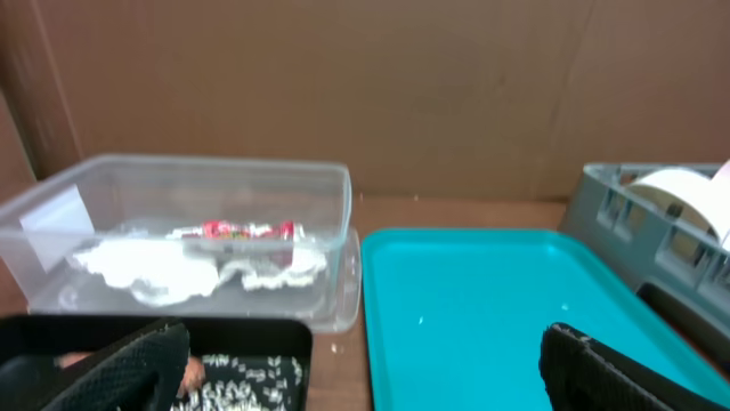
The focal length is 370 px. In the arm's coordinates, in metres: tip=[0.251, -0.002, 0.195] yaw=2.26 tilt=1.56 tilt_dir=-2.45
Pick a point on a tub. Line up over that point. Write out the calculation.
Tub: at (331, 182)
Going straight down, the gripper lands: below the image
Offset right in the image: about -0.035 m
Offset up in the image: about 0.357 m
Image right, in the arm's axes = (cos(yaw), sin(yaw)) = (cos(2.26), sin(2.26)) = (-0.636, 0.772)
Image up, in the arm's axes = (-sin(yaw), cos(yaw)) = (-0.772, -0.636)
Move = offset right * image right + offset up * image up = -0.035 * (-0.636, 0.772) + 0.357 * (-0.772, -0.636) = (-0.253, -0.254) m
Goal = tip + move = (0.251, -0.002) + (-0.253, -0.254) = (-0.002, -0.256) m
Length of the move = sqrt((-0.253)^2 + (-0.254)^2) = 0.359 m
Already lined up (within 0.02 m)? 0.359 >= 0.02, so no
